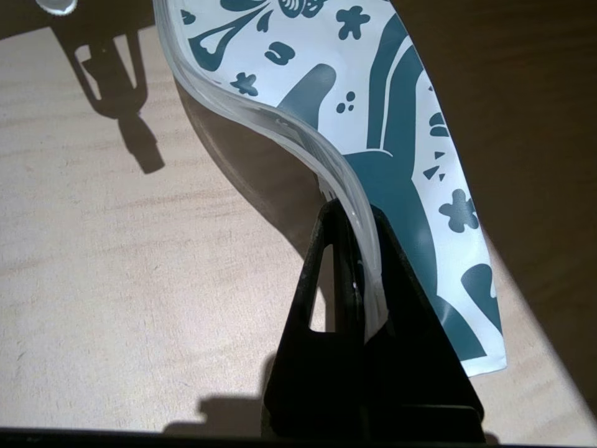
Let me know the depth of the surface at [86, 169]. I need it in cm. about 18.2 centimetres
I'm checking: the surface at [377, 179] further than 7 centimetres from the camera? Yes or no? yes
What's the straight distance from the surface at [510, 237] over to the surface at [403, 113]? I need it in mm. about 76 millimetres
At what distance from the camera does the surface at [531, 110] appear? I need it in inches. about 8.0 inches
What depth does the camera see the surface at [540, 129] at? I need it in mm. about 198 millimetres
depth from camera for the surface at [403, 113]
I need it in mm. about 148 millimetres
